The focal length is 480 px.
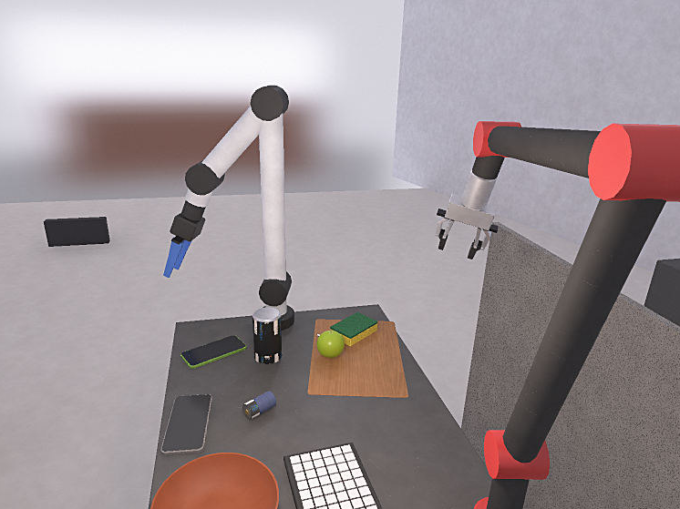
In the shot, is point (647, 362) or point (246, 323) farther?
point (246, 323)

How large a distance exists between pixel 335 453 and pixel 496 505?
28.3 centimetres

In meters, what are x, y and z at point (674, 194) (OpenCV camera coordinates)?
(0.273, -0.049, 0.395)

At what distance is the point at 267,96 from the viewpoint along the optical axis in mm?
1054

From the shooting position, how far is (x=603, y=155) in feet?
1.36

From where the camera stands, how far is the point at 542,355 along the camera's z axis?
54.9 cm

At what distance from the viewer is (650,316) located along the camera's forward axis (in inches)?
36.11

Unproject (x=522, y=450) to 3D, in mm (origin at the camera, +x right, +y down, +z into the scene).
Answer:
(240, 258, 636)

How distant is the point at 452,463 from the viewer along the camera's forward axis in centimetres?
87.0

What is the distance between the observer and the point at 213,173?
1.14 metres

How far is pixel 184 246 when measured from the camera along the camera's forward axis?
1277 mm

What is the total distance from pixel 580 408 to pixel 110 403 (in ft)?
6.16

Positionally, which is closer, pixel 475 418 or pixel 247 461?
pixel 247 461

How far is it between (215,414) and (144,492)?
98.9cm

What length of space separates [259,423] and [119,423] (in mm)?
1348

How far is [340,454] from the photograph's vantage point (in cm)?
86.2
